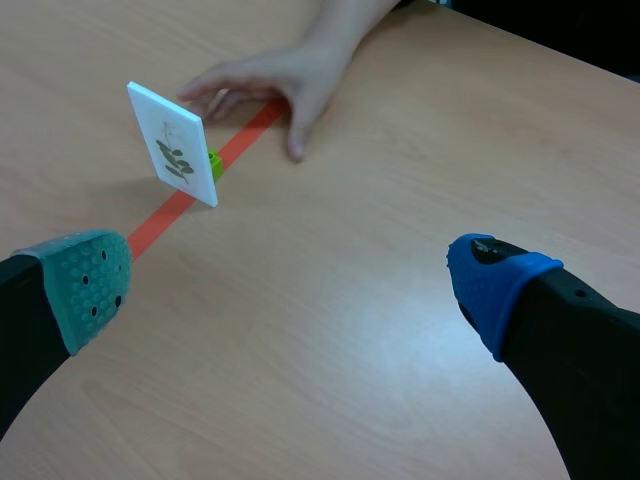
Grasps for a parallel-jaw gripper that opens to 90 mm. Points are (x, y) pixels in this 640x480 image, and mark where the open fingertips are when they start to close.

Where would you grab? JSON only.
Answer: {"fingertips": [[122, 115], [220, 151]]}

